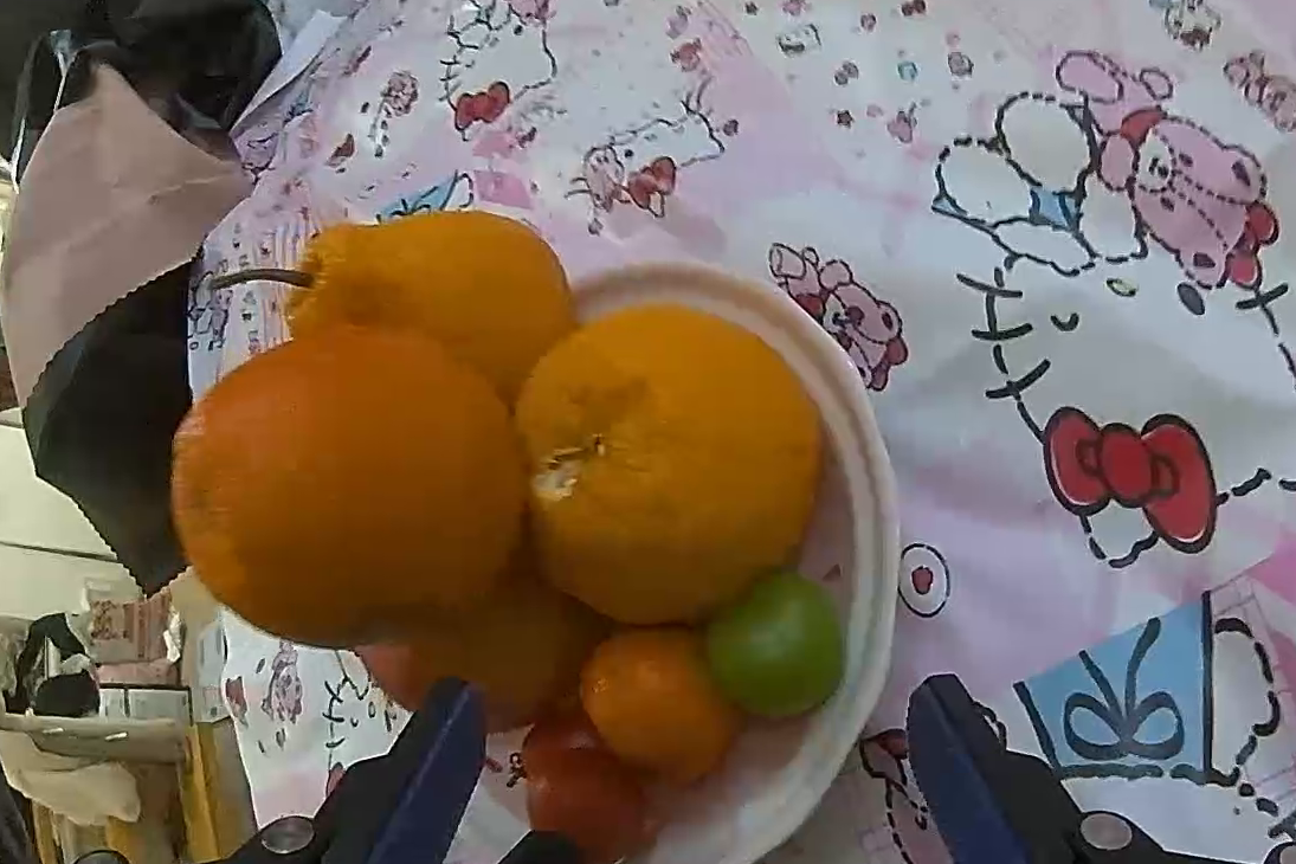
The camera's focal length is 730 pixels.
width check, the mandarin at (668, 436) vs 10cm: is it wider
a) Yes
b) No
b
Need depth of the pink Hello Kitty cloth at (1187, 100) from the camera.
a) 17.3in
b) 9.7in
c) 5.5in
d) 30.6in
c
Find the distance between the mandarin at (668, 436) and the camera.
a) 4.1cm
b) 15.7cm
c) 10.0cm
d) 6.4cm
b
